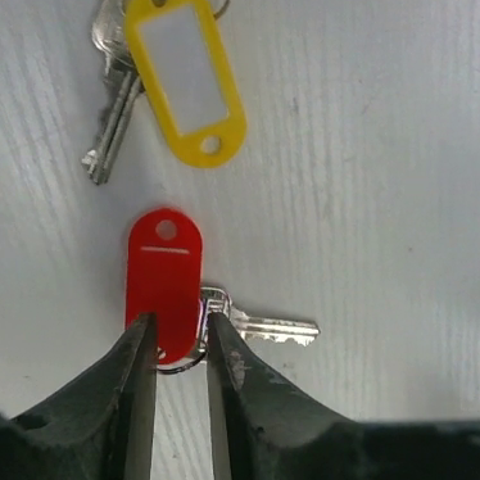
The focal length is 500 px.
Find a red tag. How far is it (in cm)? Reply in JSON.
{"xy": [163, 276], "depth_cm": 14.5}
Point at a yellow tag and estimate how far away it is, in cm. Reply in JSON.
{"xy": [177, 51], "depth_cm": 12.3}
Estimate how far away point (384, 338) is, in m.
0.174
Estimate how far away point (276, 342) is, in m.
0.171
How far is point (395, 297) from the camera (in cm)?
16.7
